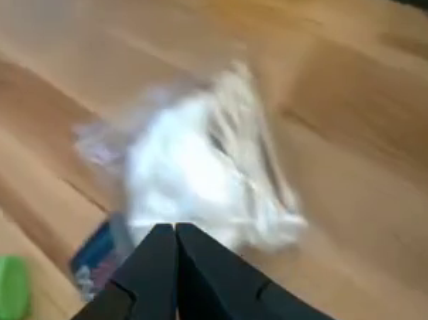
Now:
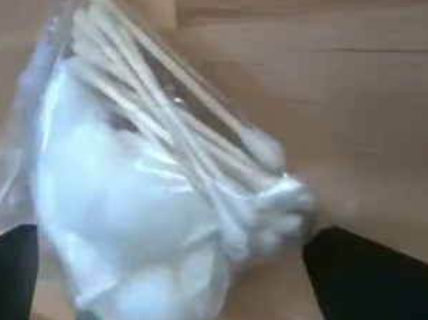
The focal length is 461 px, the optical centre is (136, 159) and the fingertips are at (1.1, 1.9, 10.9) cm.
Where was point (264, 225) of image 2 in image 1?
[276, 231]
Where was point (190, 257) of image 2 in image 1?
[221, 229]
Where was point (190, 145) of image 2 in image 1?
[255, 175]
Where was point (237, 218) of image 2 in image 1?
[267, 222]
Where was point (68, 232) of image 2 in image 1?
[152, 188]
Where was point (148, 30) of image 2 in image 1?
[262, 107]
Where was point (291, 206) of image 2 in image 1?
[291, 229]
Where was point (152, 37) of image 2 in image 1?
[263, 113]
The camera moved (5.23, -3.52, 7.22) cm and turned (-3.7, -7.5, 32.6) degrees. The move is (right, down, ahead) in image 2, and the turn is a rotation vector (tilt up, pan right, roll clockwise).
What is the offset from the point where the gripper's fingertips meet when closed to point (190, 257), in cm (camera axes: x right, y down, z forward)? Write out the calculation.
Match in image 1: (221, 229)
Lens distortion: small
With the camera's turn undone = (221, 229) rotated by (3.7, 7.5, -32.6) degrees = (299, 127)
Disparity in y = 127 - 257 = -130 px
Pixels from centre = 127 - 159 = -32 px
Depth = (focal length × move down - pixels from centre × move ahead) / disparity = (461 × (-3.52) - (-32) × 7.22) / (-130) = (-1622.72 - (-231.04)) / (-130) = -1391.68 / (-130) = 10.7 cm
Right of the camera = (x - centre x) × depth / focal length = (190 - 136) × 10.7 / 461 = 1.3 cm
Down from the camera = (y - centre y) × depth / focal length = (257 - 159) × 10.7 / 461 = 2.3 cm
Offset = (right, down, depth) - fingertips = (1.3, 2.3, 10.7) - (1.1, 1.9, 10.9) = (0.2, 0.4, -0.2) cm
Between the fingers? yes
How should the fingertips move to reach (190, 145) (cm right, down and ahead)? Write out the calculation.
Match in image 1: (255, 175)
Lens distortion: small
With the camera's turn undone = (255, 175) rotated by (3.7, 7.5, -32.6) degrees = (300, 60)
Disparity in x = 300 - 190 = 110 px
Pixels from centre = 300 - 136 = 164 px
Depth = (focal length × move right - pixels from centre × move ahead) / disparity = (461 × 5.23 - 164 × 7.22) / 110 = (2411.03 - 1184.08) / 110 = 1226.95 / 110 = 11.2 cm
Right of the camera = (x - centre x) × depth / focal length = (190 - 136) × 11.2 / 461 = 1.3 cm
Down from the camera = (y - centre y) × depth / focal length = (145 - 159) × 11.2 / 461 = -0.3 cm
Offset = (right, down, depth) - fingertips = (1.3, -0.3, 11.2) - (1.1, 1.9, 10.9) = (0.2, -2.2, 0.3) cm
Between the fingers? no
